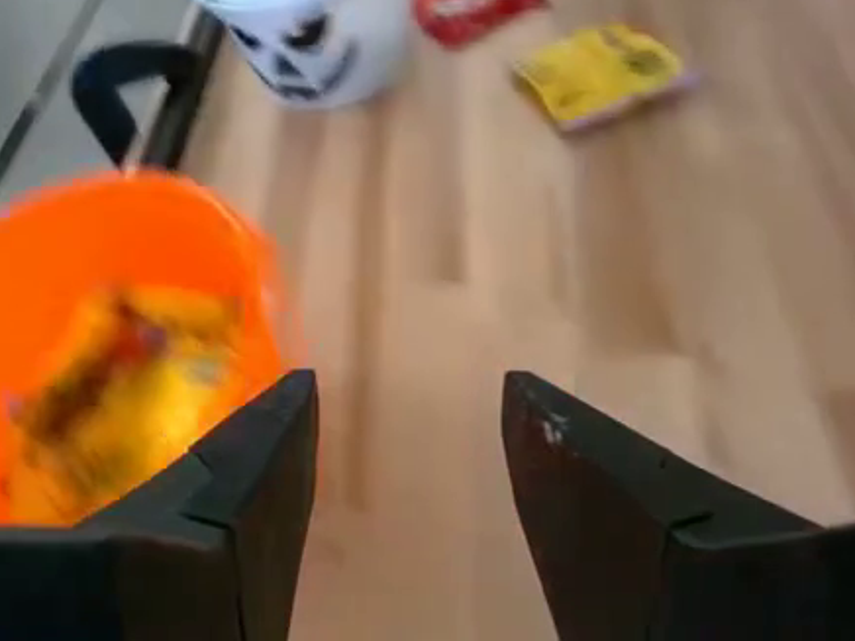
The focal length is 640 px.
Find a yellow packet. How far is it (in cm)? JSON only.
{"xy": [604, 69], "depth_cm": 36.8}
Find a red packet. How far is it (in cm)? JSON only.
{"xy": [461, 4], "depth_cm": 43.6}
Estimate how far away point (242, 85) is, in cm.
45.7
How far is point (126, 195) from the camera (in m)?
0.237
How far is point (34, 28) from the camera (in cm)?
255.4
